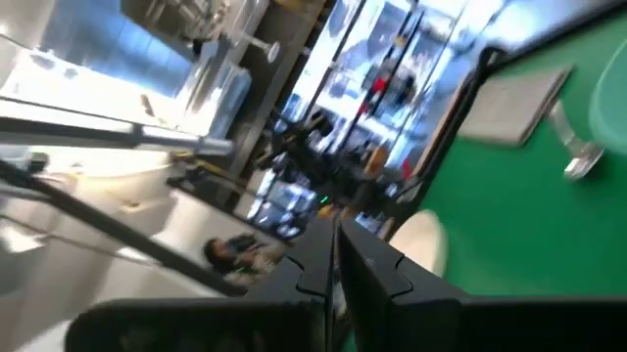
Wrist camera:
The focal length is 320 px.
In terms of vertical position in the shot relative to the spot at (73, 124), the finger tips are further down.
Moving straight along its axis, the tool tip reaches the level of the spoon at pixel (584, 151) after 19.2 cm.
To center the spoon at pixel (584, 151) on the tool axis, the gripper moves 24.5 cm right and 2.8 cm down.
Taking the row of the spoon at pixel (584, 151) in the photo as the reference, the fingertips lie below it.
